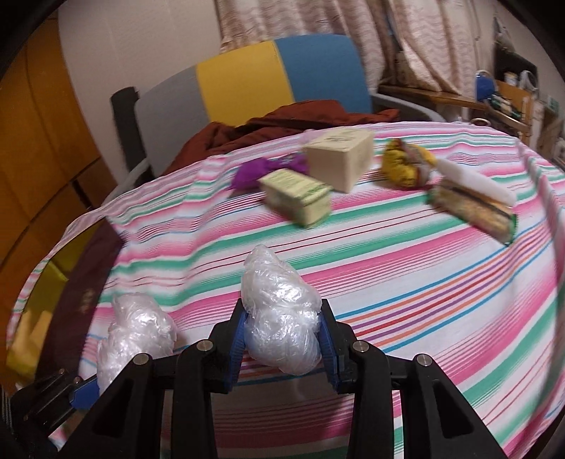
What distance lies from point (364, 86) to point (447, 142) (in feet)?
2.357

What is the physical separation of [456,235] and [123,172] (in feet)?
5.433

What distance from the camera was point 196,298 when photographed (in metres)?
0.162

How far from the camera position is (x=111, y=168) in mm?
1086

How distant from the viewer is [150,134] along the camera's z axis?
0.804 metres

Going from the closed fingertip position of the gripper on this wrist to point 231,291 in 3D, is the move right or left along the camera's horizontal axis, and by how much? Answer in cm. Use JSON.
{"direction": "left", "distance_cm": 3.8}

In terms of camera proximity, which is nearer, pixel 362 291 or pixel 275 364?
pixel 275 364

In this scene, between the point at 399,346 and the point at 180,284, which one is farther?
the point at 180,284

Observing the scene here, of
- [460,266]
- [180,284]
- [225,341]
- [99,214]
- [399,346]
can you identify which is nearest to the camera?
[225,341]

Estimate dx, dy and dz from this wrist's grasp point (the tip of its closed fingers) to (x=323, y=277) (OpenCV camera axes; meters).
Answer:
(0.029, -0.016, 0.020)

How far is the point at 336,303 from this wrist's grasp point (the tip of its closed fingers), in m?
0.034

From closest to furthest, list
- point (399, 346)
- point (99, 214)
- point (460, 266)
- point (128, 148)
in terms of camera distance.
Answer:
point (399, 346)
point (460, 266)
point (99, 214)
point (128, 148)

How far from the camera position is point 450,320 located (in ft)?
0.324

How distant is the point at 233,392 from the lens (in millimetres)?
103

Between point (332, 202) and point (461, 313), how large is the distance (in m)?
0.156

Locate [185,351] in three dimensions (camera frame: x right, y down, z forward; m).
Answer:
(-0.036, 0.039, 0.069)

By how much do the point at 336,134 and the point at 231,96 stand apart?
783 mm

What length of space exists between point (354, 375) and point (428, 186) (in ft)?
0.746

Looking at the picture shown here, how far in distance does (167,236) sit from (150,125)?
0.930 m

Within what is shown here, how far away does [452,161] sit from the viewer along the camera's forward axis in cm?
22.7

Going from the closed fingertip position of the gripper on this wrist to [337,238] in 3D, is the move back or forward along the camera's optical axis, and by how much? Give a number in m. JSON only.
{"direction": "forward", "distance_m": 0.045}

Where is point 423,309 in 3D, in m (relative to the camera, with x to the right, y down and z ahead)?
(0.090, 0.039, 0.112)

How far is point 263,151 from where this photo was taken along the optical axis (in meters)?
0.366

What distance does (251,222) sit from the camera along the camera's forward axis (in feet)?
0.704

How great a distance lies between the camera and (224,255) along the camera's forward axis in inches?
7.43

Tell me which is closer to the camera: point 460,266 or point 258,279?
point 258,279

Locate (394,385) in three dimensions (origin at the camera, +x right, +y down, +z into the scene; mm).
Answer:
(42, 51, 61)
